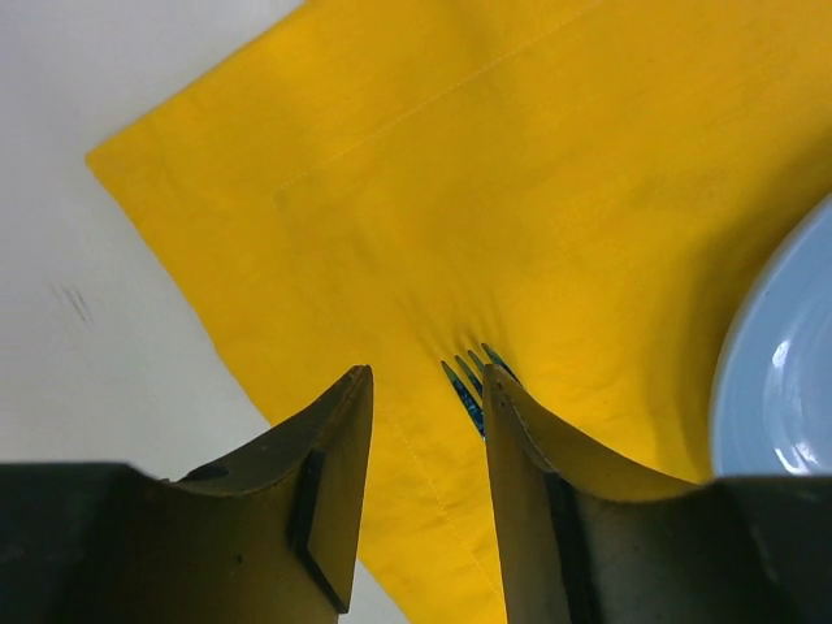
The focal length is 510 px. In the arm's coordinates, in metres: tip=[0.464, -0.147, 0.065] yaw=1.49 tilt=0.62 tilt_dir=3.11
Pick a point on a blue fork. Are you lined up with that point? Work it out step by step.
Blue fork: at (472, 406)
Going straight down, the gripper lands at: (430, 338)
Error right in the picture ≈ 0.016 m
Error up in the picture ≈ -0.028 m
Picture right, in the arm's axes = (cos(yaw), sin(yaw)) = (cos(1.49), sin(1.49)) = (0.081, 0.997)
Picture up, in the arm's axes = (-sin(yaw), cos(yaw)) = (-0.997, 0.081)
Move = error right × picture right + error up × picture up = 0.016 × (0.081, 0.997) + (-0.028) × (-0.997, 0.081) = (0.029, 0.014) m
Goal = tip + move = (0.464, -0.147) + (0.029, 0.014) = (0.493, -0.133) m
Distance to move = √(0.029² + 0.014²) = 0.032 m
Lined up (within 0.02 m)? 0.032 ≥ 0.02, so no
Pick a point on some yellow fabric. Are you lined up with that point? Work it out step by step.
Yellow fabric: at (562, 182)
Going straight down, the gripper lands at: (430, 338)
Error right in the picture ≈ 0.044 m
Error up in the picture ≈ 0.056 m
Picture right, in the arm's axes = (cos(yaw), sin(yaw)) = (cos(1.49), sin(1.49)) = (0.081, 0.997)
Picture up, in the arm's axes = (-sin(yaw), cos(yaw)) = (-0.997, 0.081)
Move = error right × picture right + error up × picture up = 0.044 × (0.081, 0.997) + 0.056 × (-0.997, 0.081) = (-0.052, 0.048) m
Goal = tip + move = (0.464, -0.147) + (-0.052, 0.048) = (0.412, -0.099) m
Distance to move = √((-0.052)² + 0.048²) = 0.071 m
Lined up (within 0.02 m)? 0.071 ≥ 0.02, so no
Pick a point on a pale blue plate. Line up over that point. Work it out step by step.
Pale blue plate: at (772, 390)
Going straight down, the gripper lands at: (430, 338)
Error right in the picture ≈ 0.125 m
Error up in the picture ≈ -0.018 m
Picture right, in the arm's axes = (cos(yaw), sin(yaw)) = (cos(1.49), sin(1.49)) = (0.081, 0.997)
Picture up, in the arm's axes = (-sin(yaw), cos(yaw)) = (-0.997, 0.081)
Move = error right × picture right + error up × picture up = 0.125 × (0.081, 0.997) + (-0.018) × (-0.997, 0.081) = (0.028, 0.123) m
Goal = tip + move = (0.464, -0.147) + (0.028, 0.123) = (0.492, -0.024) m
Distance to move = √(0.028² + 0.123²) = 0.126 m
Lined up before moving (within 0.02 m)? 0.126 ≥ 0.02, so no
